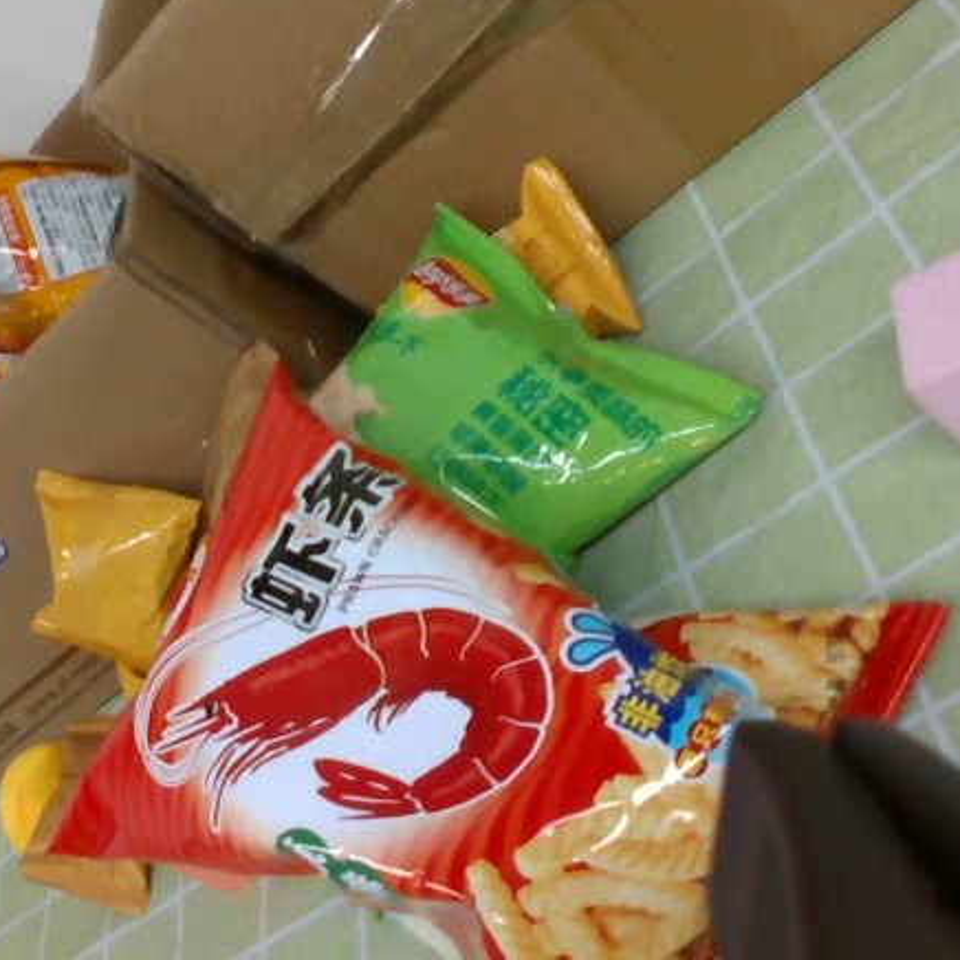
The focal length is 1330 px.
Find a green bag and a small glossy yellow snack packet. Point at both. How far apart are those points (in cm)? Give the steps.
Green bag: at (547, 426), depth: about 41.3 cm
Small glossy yellow snack packet: at (551, 238), depth: about 47.6 cm
Gap across the image: about 7.0 cm
Depth gap = 47.6 - 41.3 = 6.3 cm
Distance = sqrt(gap across the image^2 + depth gap^2) = sqrt(7.0^2 + 6.3^2) = 9.4 cm
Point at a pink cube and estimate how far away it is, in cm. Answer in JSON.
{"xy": [943, 304], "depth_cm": 33.6}
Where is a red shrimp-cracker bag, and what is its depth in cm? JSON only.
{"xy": [386, 705], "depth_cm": 33.7}
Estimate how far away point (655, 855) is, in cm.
30.5
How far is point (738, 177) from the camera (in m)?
0.478
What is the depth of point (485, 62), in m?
0.452
